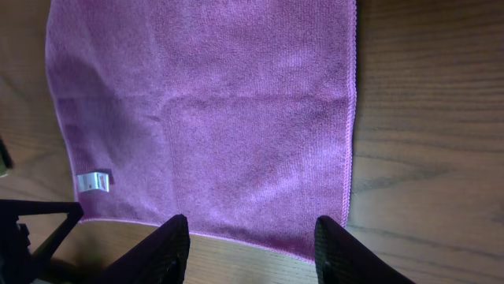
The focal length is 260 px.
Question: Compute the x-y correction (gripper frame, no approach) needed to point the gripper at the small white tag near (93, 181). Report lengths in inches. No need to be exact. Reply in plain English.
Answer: To line the gripper up with the small white tag near (93, 181) in its own frame, it should move 7 in left and 4 in down.

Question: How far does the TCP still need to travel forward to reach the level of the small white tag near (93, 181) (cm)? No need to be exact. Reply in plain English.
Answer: To be level with the small white tag near (93, 181), the gripper must still advance 18 cm.

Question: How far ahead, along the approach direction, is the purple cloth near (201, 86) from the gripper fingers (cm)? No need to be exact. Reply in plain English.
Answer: The remaining forward travel before the fingers are even with the purple cloth near (201, 86) is 15 cm.

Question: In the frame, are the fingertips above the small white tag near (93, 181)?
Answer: No.

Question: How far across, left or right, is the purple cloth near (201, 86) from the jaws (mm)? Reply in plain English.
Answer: To be in line with the purple cloth near (201, 86), the fingertips should slide 43 mm left.

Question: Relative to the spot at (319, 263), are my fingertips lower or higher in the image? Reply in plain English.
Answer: The fingertips are higher in the image.

